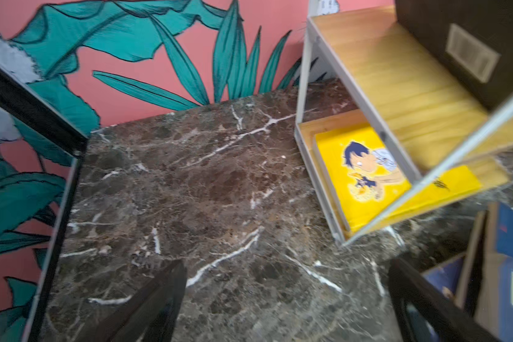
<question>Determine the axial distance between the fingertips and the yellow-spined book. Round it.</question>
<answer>Counting only the direction the gripper points, the yellow-spined book is ahead of the jaw tips by 7in.</answer>
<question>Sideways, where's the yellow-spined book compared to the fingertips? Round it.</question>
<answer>Seen from the wrist camera, the yellow-spined book is offset from the fingertips by 5in to the right.</answer>
